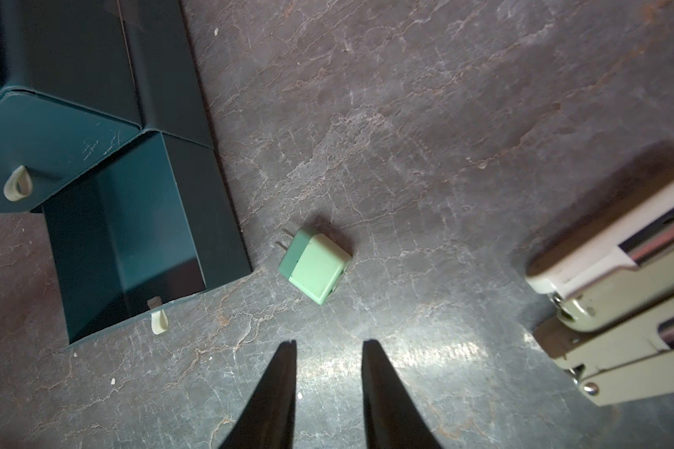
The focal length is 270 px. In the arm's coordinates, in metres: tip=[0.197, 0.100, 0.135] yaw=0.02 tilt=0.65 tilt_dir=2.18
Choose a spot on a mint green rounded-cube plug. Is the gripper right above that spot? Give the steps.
Mint green rounded-cube plug: at (315, 263)
Spot straight below the gripper: (388, 284)
Offset right in the image ≈ -0.052 m
Offset up in the image ≈ 0.016 m
Image right, in the arm's axes = (cos(yaw), sin(yaw)) = (cos(0.02), sin(0.02)) = (1.000, 0.020)
Image up, in the arm's axes = (-sin(yaw), cos(yaw)) = (-0.020, 1.000)
Move = offset right × image right + offset up × image up = -0.052 × (1.000, 0.020) + 0.016 × (-0.020, 1.000) = (-0.052, 0.015) m
Target = tip + move = (0.197, 0.100) + (-0.052, 0.015) = (0.145, 0.115) m
Length of the move = √((-0.052)² + 0.015²) = 0.054 m
Lined up (within 0.02 m)? 0.054 ≥ 0.02, so no
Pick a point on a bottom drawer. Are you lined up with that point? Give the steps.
Bottom drawer: at (147, 237)
Spot straight below the gripper: (388, 284)
Offset right in the image ≈ -0.275 m
Offset up in the image ≈ 0.025 m
Image right, in the arm's axes = (cos(yaw), sin(yaw)) = (cos(0.02), sin(0.02)) = (1.000, 0.020)
Image up, in the arm's axes = (-sin(yaw), cos(yaw)) = (-0.020, 1.000)
Move = offset right × image right + offset up × image up = -0.275 × (1.000, 0.020) + 0.025 × (-0.020, 1.000) = (-0.276, 0.019) m
Target = tip + move = (0.197, 0.100) + (-0.276, 0.019) = (-0.079, 0.119) m
Length of the move = √((-0.276)² + 0.019²) = 0.277 m
Lined up (within 0.02 m)? 0.277 ≥ 0.02, so no
